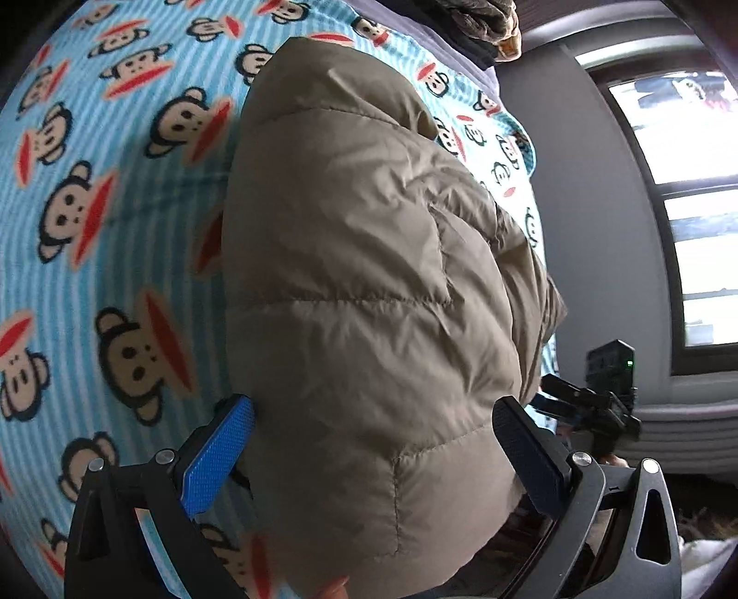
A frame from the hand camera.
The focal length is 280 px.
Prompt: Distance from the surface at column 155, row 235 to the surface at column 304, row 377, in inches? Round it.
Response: 6 in

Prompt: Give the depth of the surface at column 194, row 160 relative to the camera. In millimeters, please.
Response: 155 mm

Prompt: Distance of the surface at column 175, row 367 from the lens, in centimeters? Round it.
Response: 15 cm

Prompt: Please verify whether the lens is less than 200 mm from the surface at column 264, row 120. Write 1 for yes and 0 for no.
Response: 1

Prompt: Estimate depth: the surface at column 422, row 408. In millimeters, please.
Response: 116 mm

